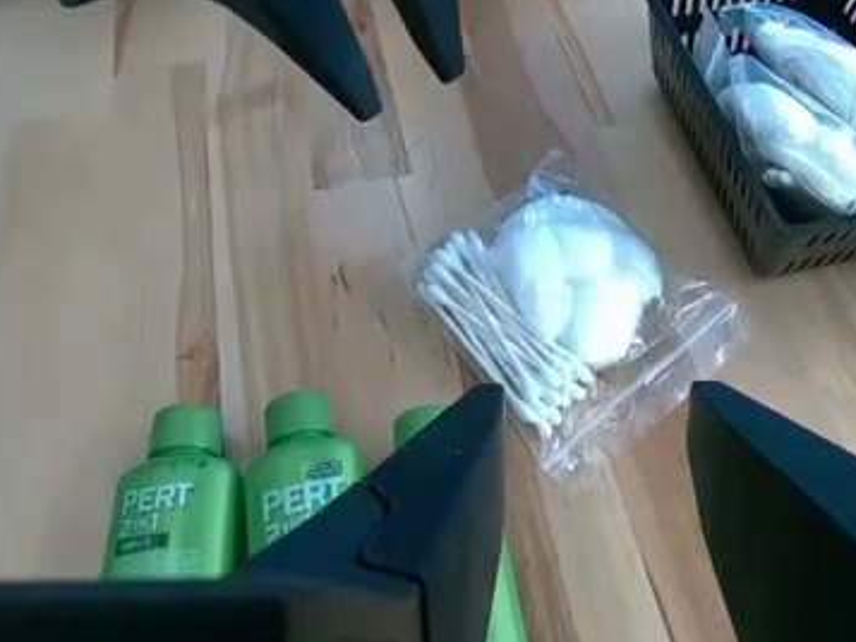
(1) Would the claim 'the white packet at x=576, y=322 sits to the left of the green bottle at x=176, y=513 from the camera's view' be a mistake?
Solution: yes
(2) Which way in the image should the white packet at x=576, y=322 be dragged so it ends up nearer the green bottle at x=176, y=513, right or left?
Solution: left
